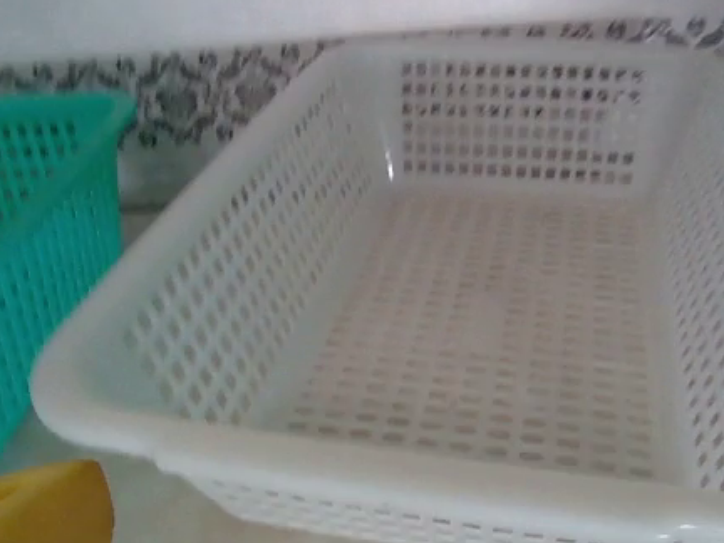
### Is the white basket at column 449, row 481 at a distance of less than 40 millimeters from the tips of the gripper fingers? True or false?
false

